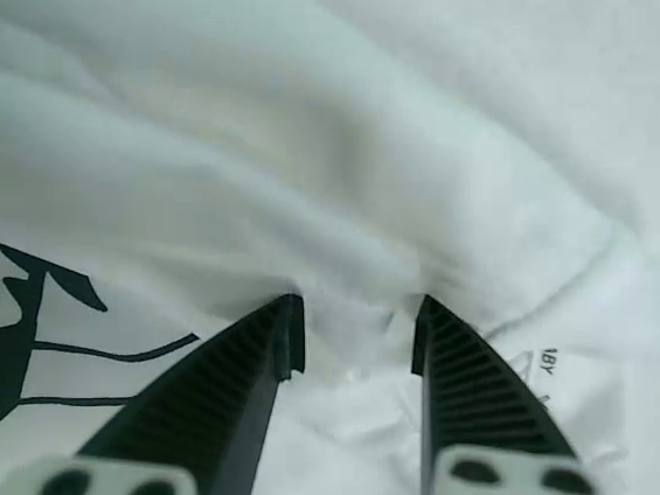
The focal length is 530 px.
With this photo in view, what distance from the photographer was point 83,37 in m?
0.110

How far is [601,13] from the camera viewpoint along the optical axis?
107 millimetres

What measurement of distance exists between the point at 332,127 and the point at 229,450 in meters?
0.068

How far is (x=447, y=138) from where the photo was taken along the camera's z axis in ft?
0.373

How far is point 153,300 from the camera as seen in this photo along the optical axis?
0.137 meters

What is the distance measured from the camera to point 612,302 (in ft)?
0.439

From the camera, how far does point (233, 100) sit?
0.114 m

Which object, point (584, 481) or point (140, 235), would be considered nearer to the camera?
point (584, 481)

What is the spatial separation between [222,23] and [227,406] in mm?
77

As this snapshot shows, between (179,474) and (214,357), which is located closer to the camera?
(179,474)

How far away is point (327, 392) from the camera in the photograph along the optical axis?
145 mm

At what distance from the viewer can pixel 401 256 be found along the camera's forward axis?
0.128 m

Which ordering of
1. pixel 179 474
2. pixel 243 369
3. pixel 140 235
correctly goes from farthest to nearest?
pixel 140 235 > pixel 243 369 > pixel 179 474

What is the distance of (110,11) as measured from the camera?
109 mm

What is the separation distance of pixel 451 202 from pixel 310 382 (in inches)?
2.44

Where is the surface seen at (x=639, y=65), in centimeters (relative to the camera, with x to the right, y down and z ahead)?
(6.6, -3.9, 11.1)

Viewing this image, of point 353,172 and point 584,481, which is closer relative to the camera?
point 584,481

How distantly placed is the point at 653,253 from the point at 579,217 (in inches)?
0.89

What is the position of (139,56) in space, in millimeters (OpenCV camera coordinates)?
(-40, -40, 111)

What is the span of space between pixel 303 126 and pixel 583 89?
2.42 inches

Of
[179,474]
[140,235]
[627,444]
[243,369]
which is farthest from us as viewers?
[627,444]

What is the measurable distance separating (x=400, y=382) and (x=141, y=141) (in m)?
0.089

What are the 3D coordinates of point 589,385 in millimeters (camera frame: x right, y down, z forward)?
(71, 38, 144)
